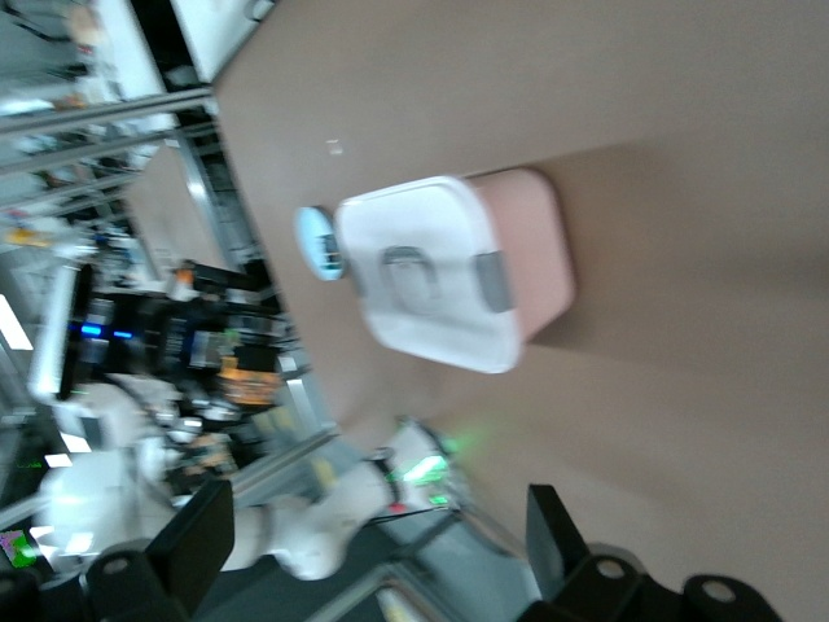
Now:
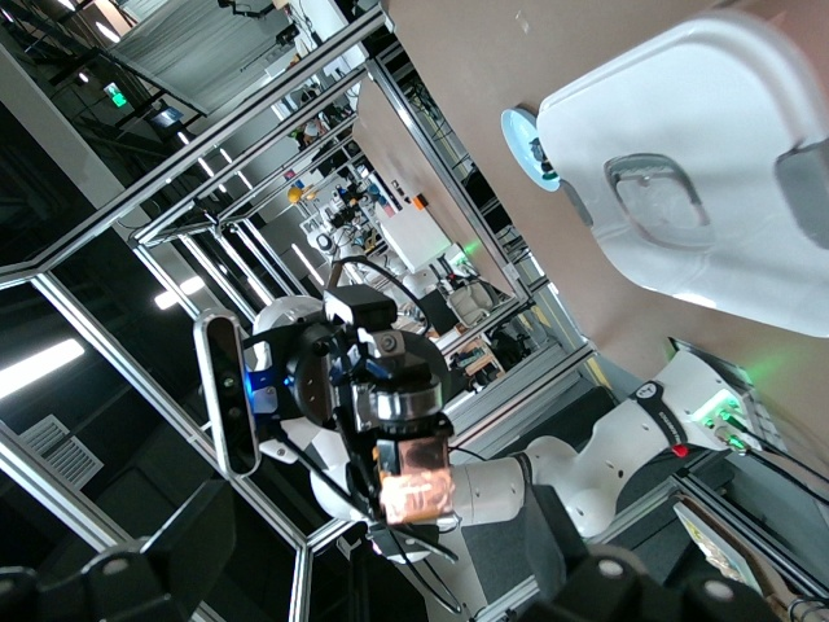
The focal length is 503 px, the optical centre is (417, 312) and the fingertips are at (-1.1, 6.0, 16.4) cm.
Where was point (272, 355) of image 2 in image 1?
[114, 313]
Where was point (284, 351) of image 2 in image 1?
[123, 313]
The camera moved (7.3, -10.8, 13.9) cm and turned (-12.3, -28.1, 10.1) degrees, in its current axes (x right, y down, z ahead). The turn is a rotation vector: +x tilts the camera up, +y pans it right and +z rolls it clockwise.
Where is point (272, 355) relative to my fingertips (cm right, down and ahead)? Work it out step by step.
In image 1: (114, 313)
Lens distortion: small
Without the rotation = (114, 313) rotated by (12.3, 28.1, -10.1) degrees = (384, 236)
Disparity in y = 236 - 355 = -119 px
Pixels from centre = 236 - 312 = -76 px
Depth = (focal length * move down - pixels from centre * move ahead) / disparity = (503 * (-10.8) - (-76) * 13.9) / (-119) = (-5432.4 - (-1056.4)) / (-119) = -4376 / (-119) = 36.8 cm
Right of the camera = (x - centre x) * depth / focal length = (272 - 417) * 36.8 / 503 = -10.6 cm
Down from the camera = (y - centre y) * depth / focal length = (355 - 312) * 36.8 / 503 = 3.1 cm
Offset = (right, down, depth) - fingertips = (-10.6, 3.1, 36.8) - (-1.1, 6.0, 16.4) = (-9.5, -2.9, 20.4) cm
Would the fingertips close on that exact spot? no
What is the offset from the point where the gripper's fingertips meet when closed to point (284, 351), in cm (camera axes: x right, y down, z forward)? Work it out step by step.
In image 1: (123, 313)
Lens distortion: small
Without the rotation = (123, 313) rotated by (12.3, 28.1, -10.1) degrees = (390, 235)
Disparity in y = 235 - 351 = -116 px
Pixels from centre = 235 - 312 = -77 px
Depth = (focal length * move down - pixels from centre * move ahead) / disparity = (503 * (-10.8) - (-77) * 13.9) / (-116) = (-5432.4 - (-1070.3)) / (-116) = -4362.1 / (-116) = 37.6 cm
Right of the camera = (x - centre x) * depth / focal length = (284 - 417) * 37.6 / 503 = -9.9 cm
Down from the camera = (y - centre y) * depth / focal length = (351 - 312) * 37.6 / 503 = 2.9 cm
Offset = (right, down, depth) - fingertips = (-9.9, 2.9, 37.6) - (-1.1, 6.0, 16.4) = (-8.8, -3.1, 21.2) cm
Would the fingertips close on that exact spot? no
